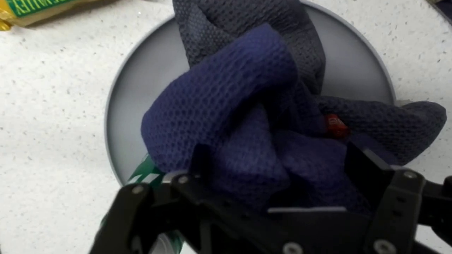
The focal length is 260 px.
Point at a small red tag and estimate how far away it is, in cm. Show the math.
Location: (336, 126)
Edge pixels: (326, 126), (347, 126)
Apparent size = 347 - 326 = 21 px
Actual size ≈ 1.8 cm
Depth = focal length · actual size / apparent size = 260 · 1.8 / 21 = 22.3 cm
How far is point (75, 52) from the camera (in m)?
0.222
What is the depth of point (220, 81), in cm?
13.1
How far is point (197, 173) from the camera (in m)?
0.119
